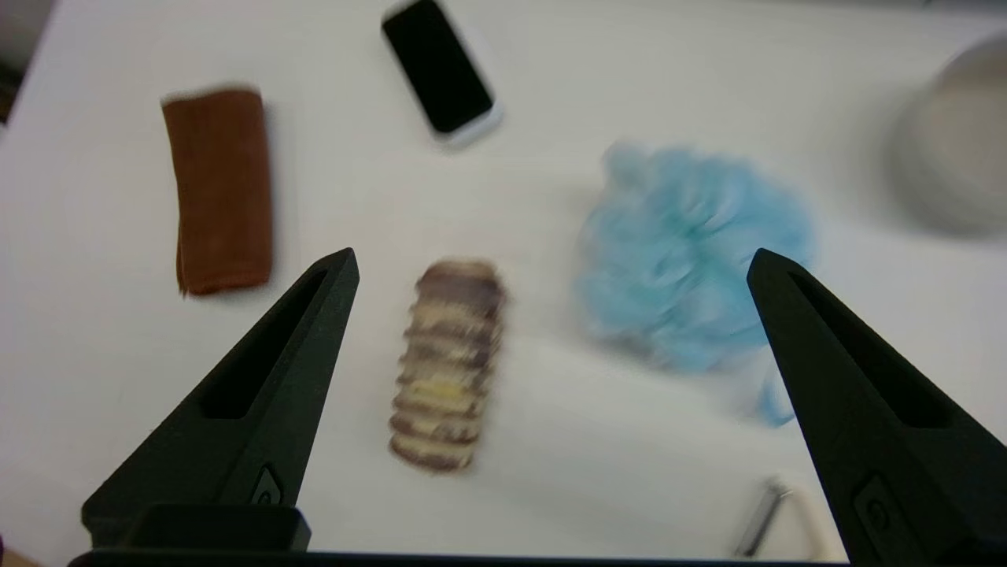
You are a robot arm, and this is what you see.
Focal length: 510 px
Q1. Give a pixel on a blue bath pouf, and its distance along the optical axis in inches.
A1. (691, 257), 11.5 inches

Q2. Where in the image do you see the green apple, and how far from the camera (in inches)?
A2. I can't answer that: there isn't a green apple in the photo.

